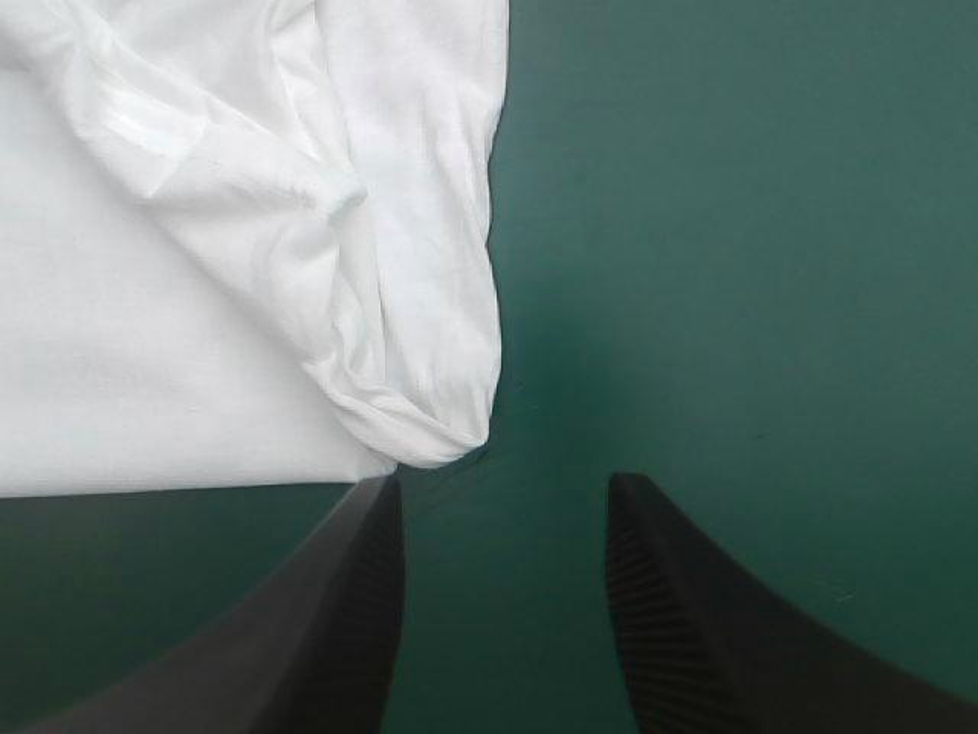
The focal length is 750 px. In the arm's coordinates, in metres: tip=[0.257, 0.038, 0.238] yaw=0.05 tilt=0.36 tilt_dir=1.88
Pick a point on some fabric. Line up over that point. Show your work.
Fabric: pixel (249, 294)
Where the gripper would land: (530, 413)
Gap right in the picture ≈ -0.106 m
Gap up in the picture ≈ 0.042 m
Picture right, in the arm's axes = (cos(yaw), sin(yaw)) = (cos(0.05), sin(0.05)) = (0.999, 0.050)
Picture up, in the arm's axes = (-sin(yaw), cos(yaw)) = (-0.050, 0.999)
Move = gap right · picture right + gap up · picture up = -0.106 · (0.999, 0.050) + 0.042 · (-0.050, 0.999) = (-0.108, 0.037) m
Target = tip + move = (0.257, 0.038) + (-0.108, 0.037) = (0.149, 0.075) m
Distance to move = √((-0.108)² + 0.037²) = 0.114 m
Already lined up (within 0.02 m)? 0.114 ≥ 0.02, so no
